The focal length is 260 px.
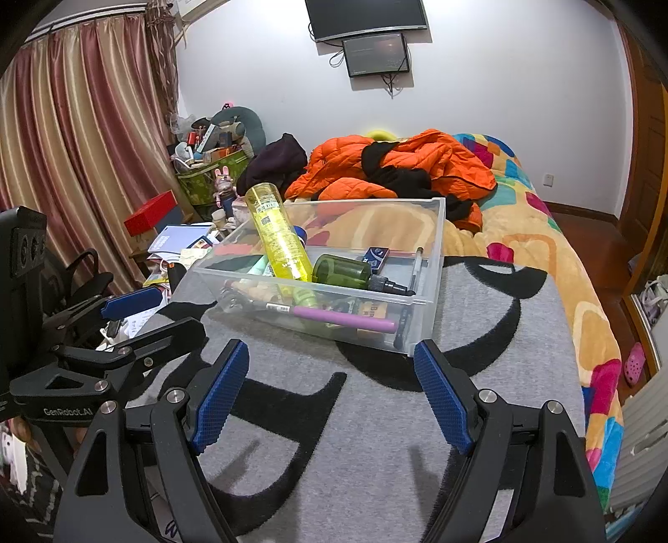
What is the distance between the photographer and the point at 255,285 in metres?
0.232

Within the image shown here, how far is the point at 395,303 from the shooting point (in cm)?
16.7

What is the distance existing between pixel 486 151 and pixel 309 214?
860mm

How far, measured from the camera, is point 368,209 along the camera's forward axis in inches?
12.02

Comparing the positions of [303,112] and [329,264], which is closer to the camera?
[329,264]

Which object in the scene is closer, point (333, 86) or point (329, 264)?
point (329, 264)

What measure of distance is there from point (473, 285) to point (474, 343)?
71mm

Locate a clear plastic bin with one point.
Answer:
(434, 267)

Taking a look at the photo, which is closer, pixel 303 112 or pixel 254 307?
pixel 254 307

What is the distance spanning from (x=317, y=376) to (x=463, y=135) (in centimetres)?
103.6

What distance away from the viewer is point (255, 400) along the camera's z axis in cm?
20.9

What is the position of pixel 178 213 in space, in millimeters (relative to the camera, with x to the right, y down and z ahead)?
(-777, -334, 1146)

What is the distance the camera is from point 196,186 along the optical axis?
5.682ft

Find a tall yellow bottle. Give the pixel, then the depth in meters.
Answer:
(278, 234), 0.292 meters

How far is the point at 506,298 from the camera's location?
0.217 m

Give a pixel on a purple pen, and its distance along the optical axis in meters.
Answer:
(347, 320), 0.210 meters

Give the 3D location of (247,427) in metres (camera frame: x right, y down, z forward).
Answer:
(-0.070, 0.129, 0.188)

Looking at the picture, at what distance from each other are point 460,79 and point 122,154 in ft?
7.582

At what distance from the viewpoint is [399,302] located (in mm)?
165

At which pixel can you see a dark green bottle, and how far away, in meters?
(345, 272), 0.251 meters

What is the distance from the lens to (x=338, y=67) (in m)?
1.308
